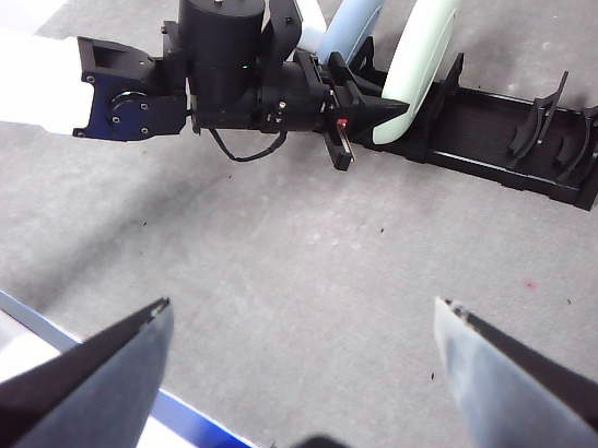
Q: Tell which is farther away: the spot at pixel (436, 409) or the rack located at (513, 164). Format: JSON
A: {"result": "rack located at (513, 164)"}
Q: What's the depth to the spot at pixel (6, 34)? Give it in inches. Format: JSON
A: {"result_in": 13.9}
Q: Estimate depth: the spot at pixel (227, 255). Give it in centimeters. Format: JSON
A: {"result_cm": 57.9}
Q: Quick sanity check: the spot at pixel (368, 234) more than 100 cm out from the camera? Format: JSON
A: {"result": false}
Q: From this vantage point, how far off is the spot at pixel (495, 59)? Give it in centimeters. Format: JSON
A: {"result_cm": 63.6}
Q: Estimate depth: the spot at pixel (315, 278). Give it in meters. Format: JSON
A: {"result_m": 0.539}
